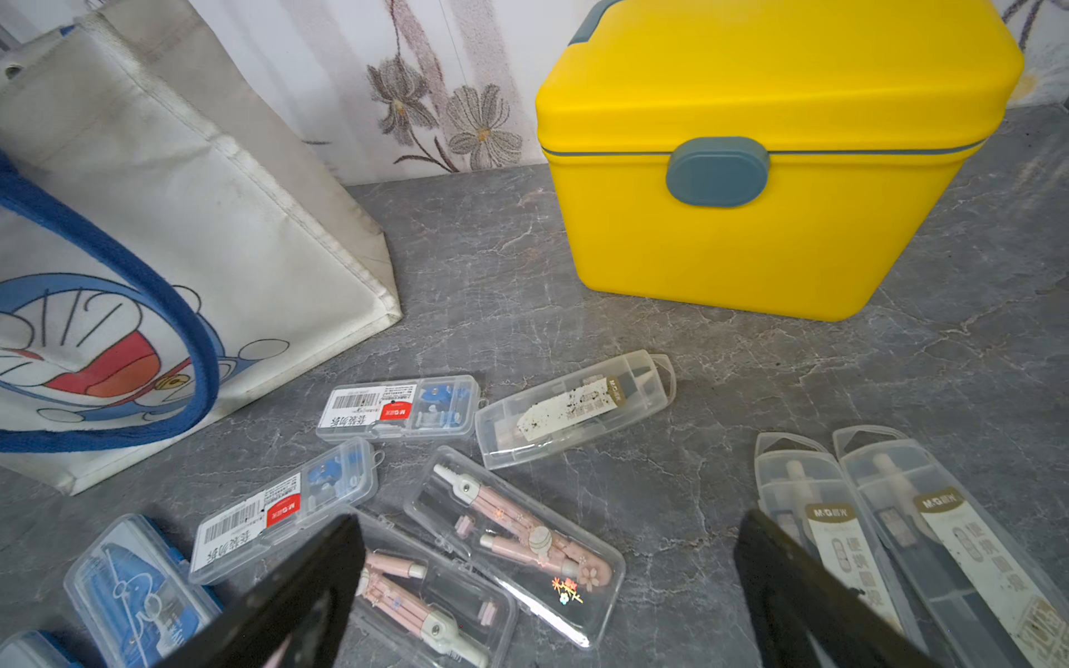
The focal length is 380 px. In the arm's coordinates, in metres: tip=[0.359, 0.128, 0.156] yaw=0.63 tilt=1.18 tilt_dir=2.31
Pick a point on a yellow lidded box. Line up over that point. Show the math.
Yellow lidded box: pixel (752, 173)
Where the gripper would land: (609, 607)
Error right in the image ≈ 0.099 m
Error up in the image ≈ 0.147 m
Image right, in the arm's axes = (cos(yaw), sin(yaw)) = (cos(0.63), sin(0.63)) = (0.808, 0.589)
Image up, in the arm's axes = (-sin(yaw), cos(yaw)) = (-0.589, 0.808)
Move = error right × image right + error up × image up = 0.099 × (0.808, 0.589) + 0.147 × (-0.589, 0.808) = (-0.007, 0.177) m
New position = tip + move = (0.359, 0.128) + (-0.007, 0.177) = (0.352, 0.305) m
Distance to move = √((-0.007)² + 0.177²) = 0.177 m
Lined up to begin with (within 0.02 m)? 0.177 ≥ 0.02, so no
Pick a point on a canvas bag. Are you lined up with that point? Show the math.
Canvas bag: pixel (202, 190)
Where the gripper would land: (609, 607)
Error right in the image ≈ -0.211 m
Error up in the image ≈ 0.182 m
Image right, in the arm's axes = (cos(yaw), sin(yaw)) = (cos(0.63), sin(0.63)) = (0.808, 0.589)
Image up, in the arm's axes = (-sin(yaw), cos(yaw)) = (-0.589, 0.808)
Move = error right × image right + error up × image up = -0.211 × (0.808, 0.589) + 0.182 × (-0.589, 0.808) = (-0.278, 0.023) m
New position = tip + move = (0.359, 0.128) + (-0.278, 0.023) = (0.081, 0.151) m
Distance to move = √((-0.278)² + 0.023²) = 0.279 m
Lined up (within 0.02 m)? 0.279 ≥ 0.02, so no
